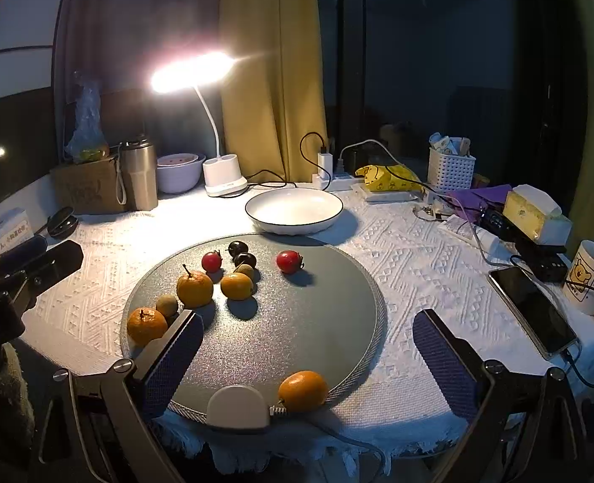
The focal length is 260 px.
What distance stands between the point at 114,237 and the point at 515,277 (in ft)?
2.27

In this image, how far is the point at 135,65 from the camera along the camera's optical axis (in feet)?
1.60

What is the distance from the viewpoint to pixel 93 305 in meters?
0.26

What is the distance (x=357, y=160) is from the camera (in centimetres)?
59.6

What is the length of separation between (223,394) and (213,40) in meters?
0.71

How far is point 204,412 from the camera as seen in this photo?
17.0 centimetres

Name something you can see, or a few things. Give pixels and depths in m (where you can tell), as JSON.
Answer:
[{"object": "white puck", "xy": [238, 407], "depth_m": 0.169}, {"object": "round grey mat", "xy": [294, 323], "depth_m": 0.260}, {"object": "phone", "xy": [532, 310]}, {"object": "white basket", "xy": [451, 168], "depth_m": 0.503}, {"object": "empty white bowl", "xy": [294, 209], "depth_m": 0.502}, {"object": "yellow tissue box", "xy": [534, 213]}]

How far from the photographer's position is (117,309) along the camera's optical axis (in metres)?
0.27

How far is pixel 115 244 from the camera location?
1.295 feet

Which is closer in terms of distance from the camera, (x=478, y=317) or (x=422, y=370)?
(x=422, y=370)

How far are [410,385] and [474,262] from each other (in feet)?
0.80

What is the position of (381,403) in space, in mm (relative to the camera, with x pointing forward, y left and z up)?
(179, -69, -136)

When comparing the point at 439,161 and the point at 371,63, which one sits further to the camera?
the point at 371,63

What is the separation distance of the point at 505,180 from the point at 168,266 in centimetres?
112.6

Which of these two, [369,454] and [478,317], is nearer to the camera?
[369,454]

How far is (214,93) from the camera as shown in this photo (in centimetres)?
55.3

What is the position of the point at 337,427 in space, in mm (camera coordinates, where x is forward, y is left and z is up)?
(164, -30, -146)

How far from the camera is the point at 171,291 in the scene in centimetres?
30.1
